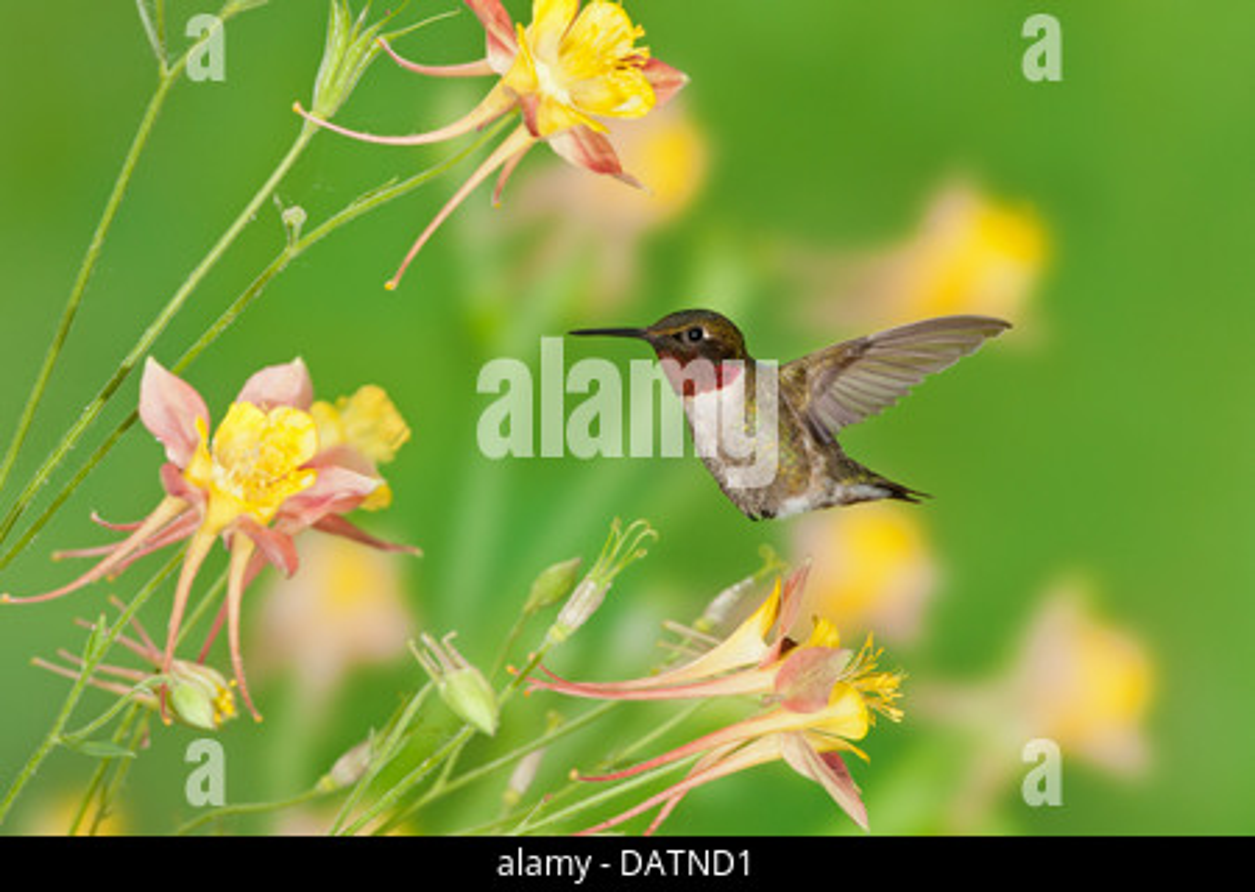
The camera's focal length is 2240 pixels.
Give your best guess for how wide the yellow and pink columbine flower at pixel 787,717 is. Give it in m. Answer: 0.044
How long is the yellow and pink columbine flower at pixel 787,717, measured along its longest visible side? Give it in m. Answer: 0.068
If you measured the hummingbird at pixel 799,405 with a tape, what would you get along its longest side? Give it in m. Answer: 0.083
